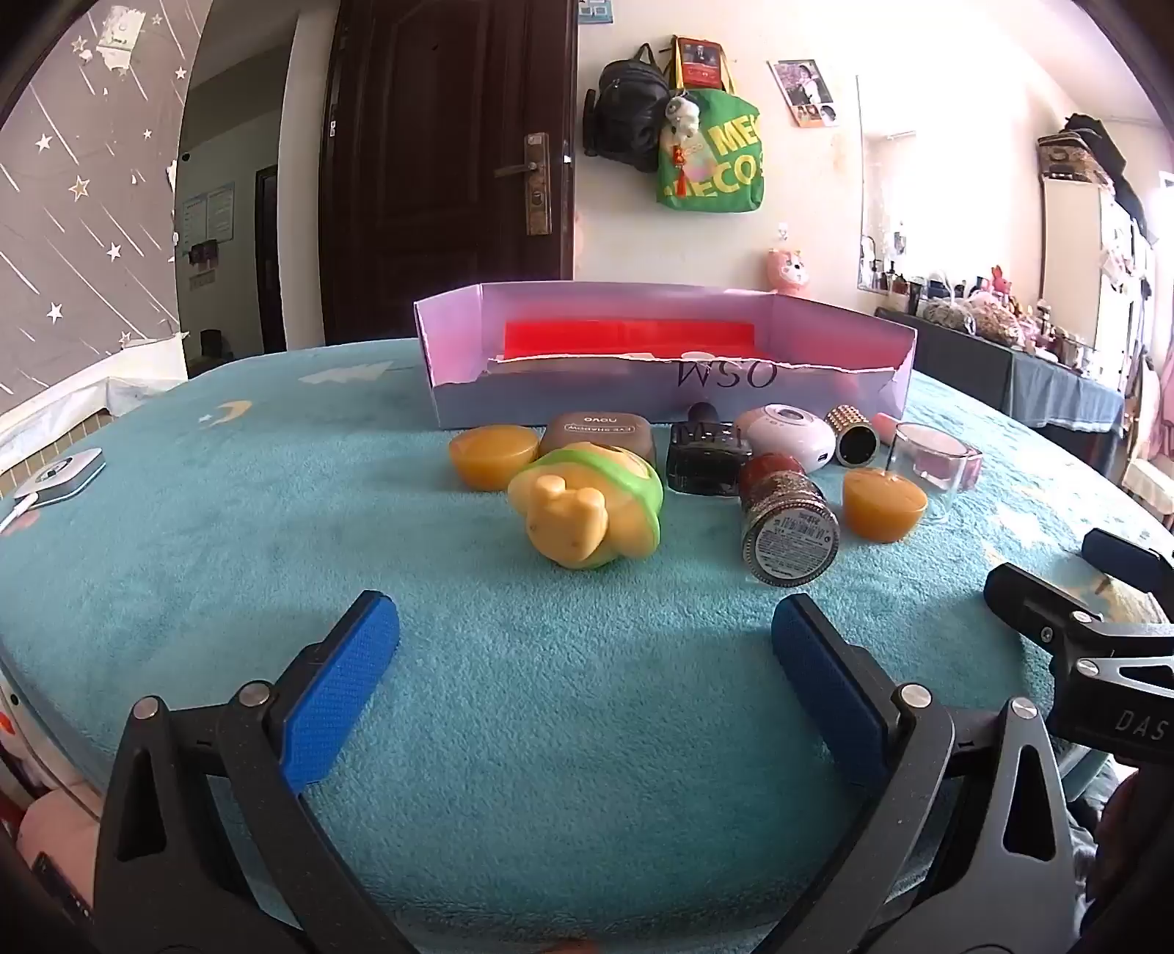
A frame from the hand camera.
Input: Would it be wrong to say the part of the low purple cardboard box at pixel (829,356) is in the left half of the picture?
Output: Yes
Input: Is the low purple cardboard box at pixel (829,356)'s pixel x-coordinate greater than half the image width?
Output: Yes
